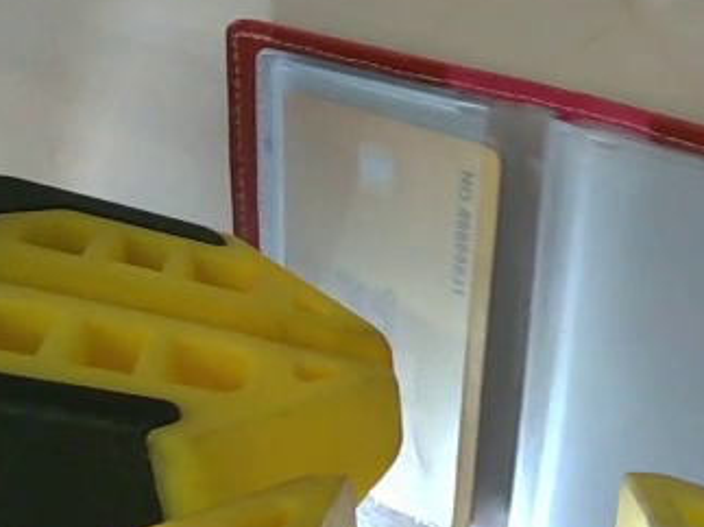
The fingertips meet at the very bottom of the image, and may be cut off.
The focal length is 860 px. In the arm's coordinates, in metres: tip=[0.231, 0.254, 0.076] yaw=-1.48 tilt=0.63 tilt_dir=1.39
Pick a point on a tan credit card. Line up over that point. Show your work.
Tan credit card: pixel (404, 279)
Spot straight below the gripper: (689, 335)
Offset right in the picture ≈ -0.058 m
Offset up in the picture ≈ -0.004 m
Picture right, in the arm's axes = (cos(yaw), sin(yaw)) = (cos(-1.48), sin(-1.48)) = (0.091, -0.996)
Picture up, in the arm's axes = (-sin(yaw), cos(yaw)) = (0.996, 0.091)
Move = offset right * picture right + offset up * picture up = -0.058 * (0.091, -0.996) + (-0.004) * (0.996, 0.091) = (-0.009, 0.057) m
New position = tip + move = (0.231, 0.254) + (-0.009, 0.057) = (0.222, 0.311) m
Length of the move = sqrt((-0.009)^2 + 0.057^2) = 0.058 m
Lined up to begin with (within 0.02 m)? 0.058 >= 0.02, so no
